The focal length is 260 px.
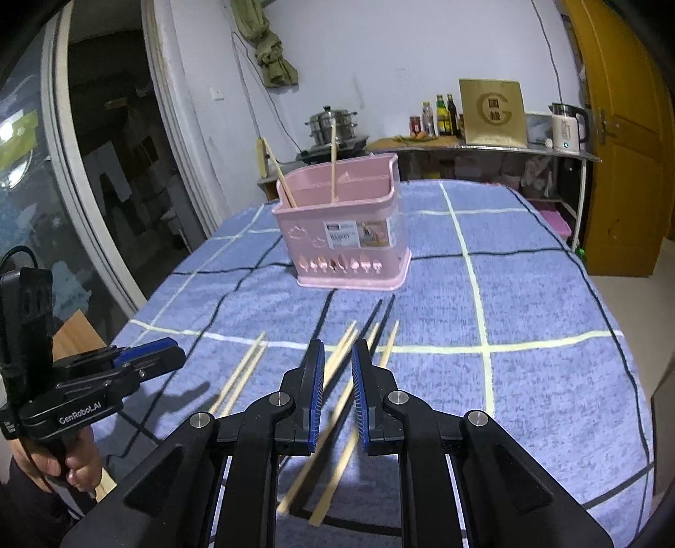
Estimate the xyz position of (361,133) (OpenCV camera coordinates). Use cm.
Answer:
(17.0, -95.7, 146.4)

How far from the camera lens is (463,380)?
18.4cm

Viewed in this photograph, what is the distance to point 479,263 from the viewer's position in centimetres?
29.4

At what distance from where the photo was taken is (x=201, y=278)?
456 mm

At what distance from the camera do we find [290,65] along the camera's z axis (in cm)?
126.5

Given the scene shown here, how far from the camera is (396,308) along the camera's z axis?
0.889 ft

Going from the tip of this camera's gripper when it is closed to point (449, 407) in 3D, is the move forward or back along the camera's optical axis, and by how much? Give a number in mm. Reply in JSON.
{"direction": "forward", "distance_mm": 40}

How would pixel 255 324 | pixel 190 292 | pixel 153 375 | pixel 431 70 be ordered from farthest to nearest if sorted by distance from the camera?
pixel 431 70, pixel 190 292, pixel 255 324, pixel 153 375

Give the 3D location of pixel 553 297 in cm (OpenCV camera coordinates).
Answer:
(23.8, 1.6, 20.9)

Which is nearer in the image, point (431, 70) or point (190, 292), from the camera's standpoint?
point (190, 292)

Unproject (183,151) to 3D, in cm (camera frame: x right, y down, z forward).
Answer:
(-78.1, -67.9, 104.1)

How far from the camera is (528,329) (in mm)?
195

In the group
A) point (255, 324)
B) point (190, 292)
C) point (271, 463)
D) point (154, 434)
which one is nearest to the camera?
point (271, 463)

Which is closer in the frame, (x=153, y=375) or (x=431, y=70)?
(x=153, y=375)

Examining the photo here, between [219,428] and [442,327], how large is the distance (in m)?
0.22

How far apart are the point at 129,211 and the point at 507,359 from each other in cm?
360.8

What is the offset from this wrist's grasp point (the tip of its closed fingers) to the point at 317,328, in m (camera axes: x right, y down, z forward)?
(-0.020, 0.012, 0.150)

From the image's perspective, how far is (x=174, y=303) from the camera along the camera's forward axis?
40.7 centimetres

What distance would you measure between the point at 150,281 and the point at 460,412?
3065 millimetres

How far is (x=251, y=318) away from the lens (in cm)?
31.8

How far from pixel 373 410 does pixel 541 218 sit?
477 mm

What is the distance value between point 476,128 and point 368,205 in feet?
3.44

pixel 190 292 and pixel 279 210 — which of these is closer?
pixel 279 210

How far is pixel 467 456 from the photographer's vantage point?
55 millimetres

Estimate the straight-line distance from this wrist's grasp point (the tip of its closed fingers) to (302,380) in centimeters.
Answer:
4.3

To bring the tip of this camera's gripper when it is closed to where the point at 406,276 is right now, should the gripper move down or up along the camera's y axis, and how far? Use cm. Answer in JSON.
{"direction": "up", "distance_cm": 4.5}

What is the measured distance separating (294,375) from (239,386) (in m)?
0.18
